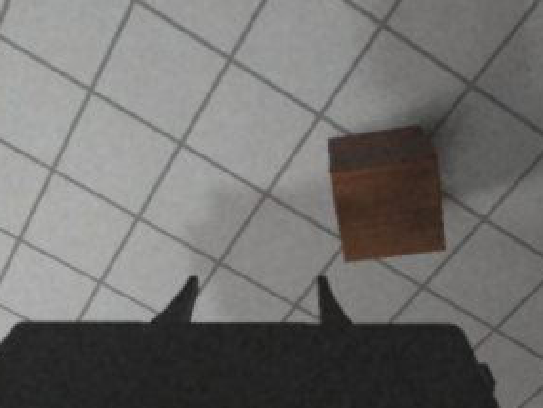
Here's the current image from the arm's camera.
1. What distance separates the spot at pixel (27, 317) from the camera (centimetres)?
22.5 cm
2. What distance separates the block at (385, 193) from the camera (centimetres)?
15.3 cm
3. What distance separates the spot at pixel (48, 111) from the camera (centimetres)?
18.4 cm
4. What distance separates the spot at pixel (42, 111) from the camera (centimetres)?
18.4 cm
5. What distance separates the spot at pixel (54, 254) from the camera (centimetres)?
21.0 cm
6. What distance separates the spot at pixel (105, 16) from the camera (centimetres)?
16.8 cm
7. How long would a straight line from the spot at pixel (54, 254) to the block at (385, 193) be (centimetres)?
13.3 cm
8. Distance from the spot at pixel (27, 317) to the spot at pixel (42, 111) (centimetres)?
9.2 cm
